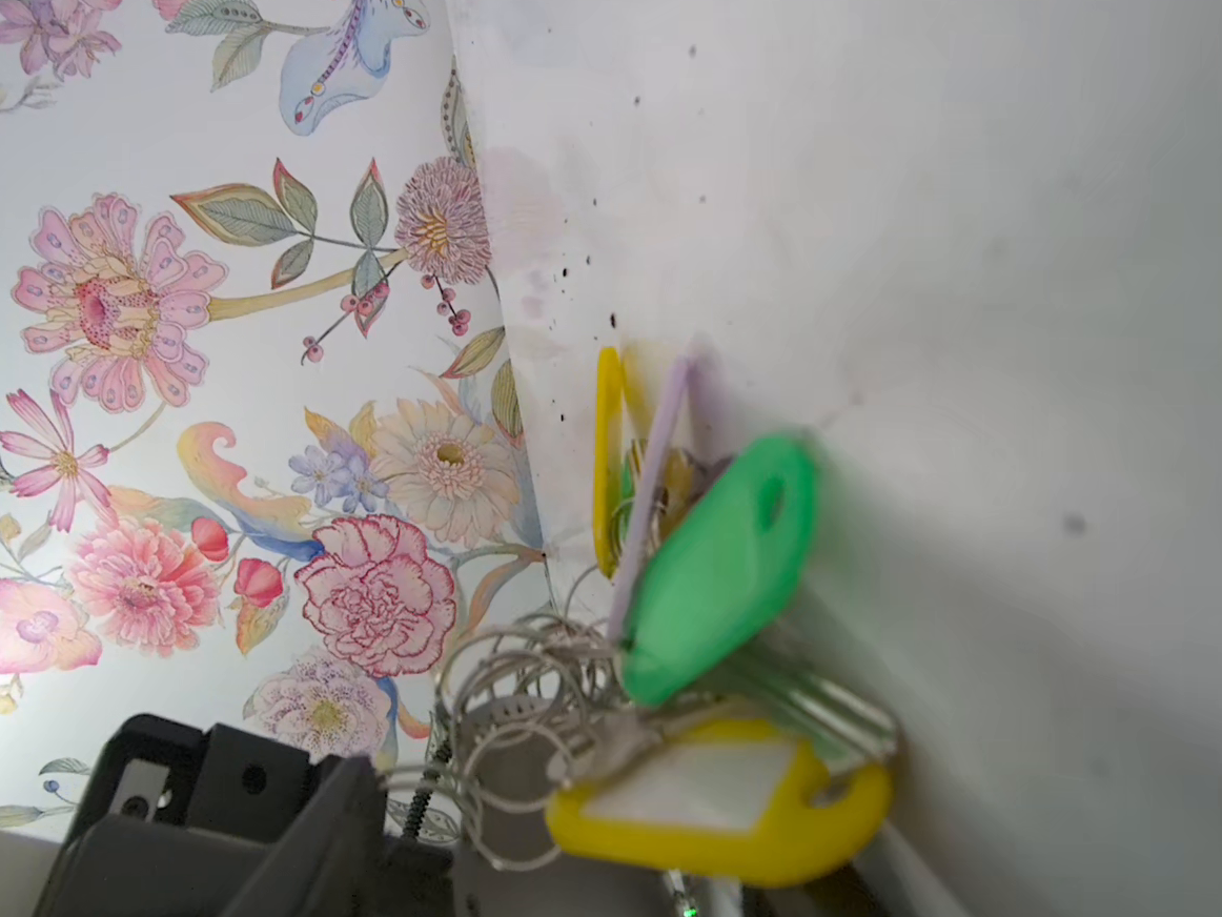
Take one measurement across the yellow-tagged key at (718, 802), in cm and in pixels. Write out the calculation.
Actual size ≈ 2.0 cm
Edges: (706, 875), (733, 718)
Size in the image = √((733 - 706)² + (875 - 718)²) = 159 px
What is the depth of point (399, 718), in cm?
65.4
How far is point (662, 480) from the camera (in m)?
0.126
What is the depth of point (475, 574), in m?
0.631
